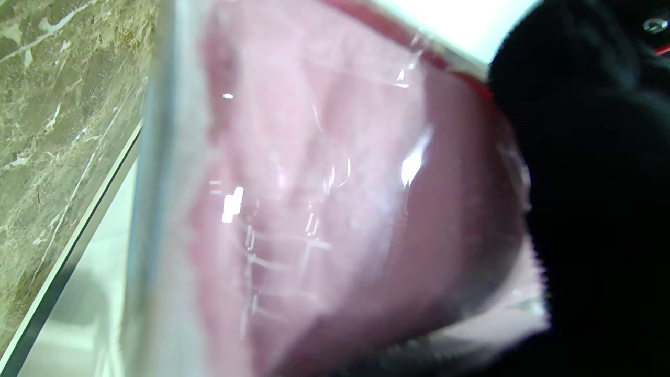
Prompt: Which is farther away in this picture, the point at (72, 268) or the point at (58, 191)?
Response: The point at (72, 268)

